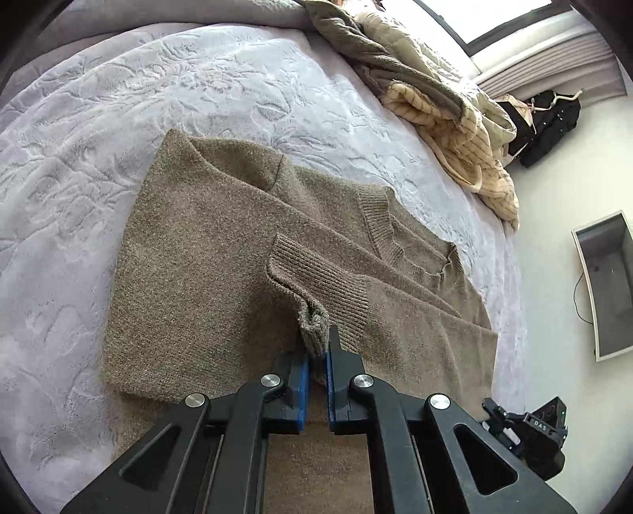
Question: does the surface at (x=260, y=263) exceed 9 centimetres in distance from the camera
Answer: Yes

Question: what depth is the surface at (x=453, y=165) at
Roughly is fine. Write numbers in words.
Answer: Forty-three centimetres

Question: Which has the lower depth value, the surface at (x=386, y=318) or the surface at (x=490, y=350)?
Answer: The surface at (x=386, y=318)

Question: Estimate the distance from the camera to the surface at (x=280, y=340). Roughly is fine. Write numbers in words.
Answer: Thirteen centimetres

Question: Please report the distance between the lens and the surface at (x=306, y=231). Roughly is fine. Write numbers in words.
Answer: Seventeen centimetres

Question: i need the depth for the surface at (x=351, y=432)
Roughly is fine. Write numbers in words.
Answer: Seven centimetres

